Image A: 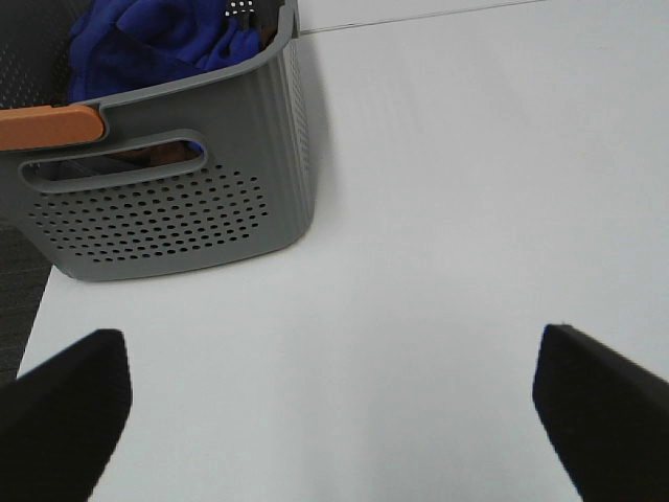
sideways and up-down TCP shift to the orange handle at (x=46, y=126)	left: 6.4 inches, up: 0.8 inches
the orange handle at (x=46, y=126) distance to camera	11.9 inches
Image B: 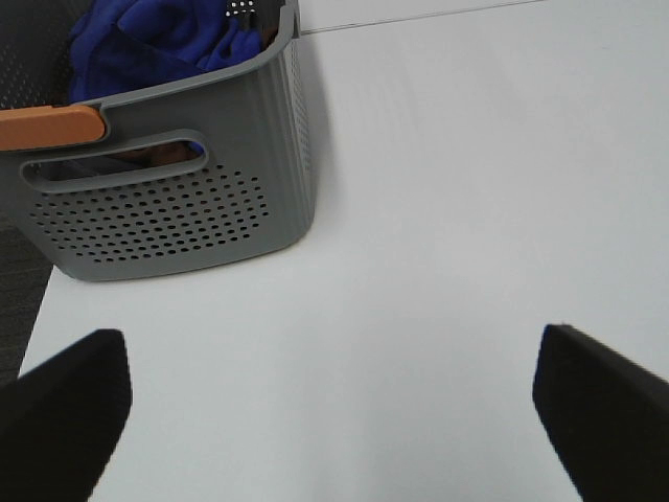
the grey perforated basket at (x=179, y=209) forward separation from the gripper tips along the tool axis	10.4 inches
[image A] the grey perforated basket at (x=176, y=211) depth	15.2 inches
